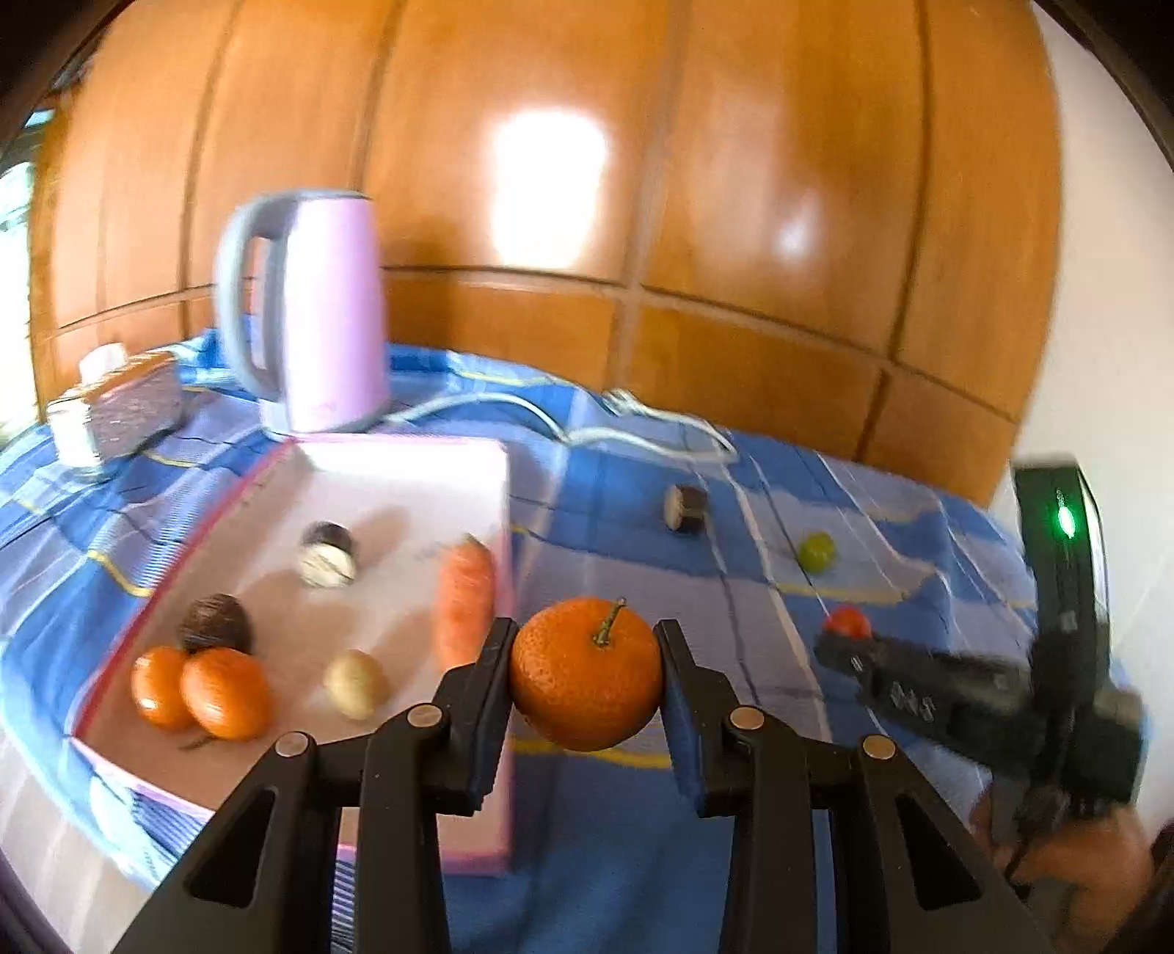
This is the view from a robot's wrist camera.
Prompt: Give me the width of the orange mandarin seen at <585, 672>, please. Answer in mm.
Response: 36 mm

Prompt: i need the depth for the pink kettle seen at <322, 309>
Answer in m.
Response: 0.320 m

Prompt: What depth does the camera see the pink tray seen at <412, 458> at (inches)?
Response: 13.2 in

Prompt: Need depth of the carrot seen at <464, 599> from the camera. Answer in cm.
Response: 19.9 cm

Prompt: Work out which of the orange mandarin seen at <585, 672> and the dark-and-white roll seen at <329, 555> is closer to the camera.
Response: the orange mandarin

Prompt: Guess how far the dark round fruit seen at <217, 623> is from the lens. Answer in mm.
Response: 153 mm

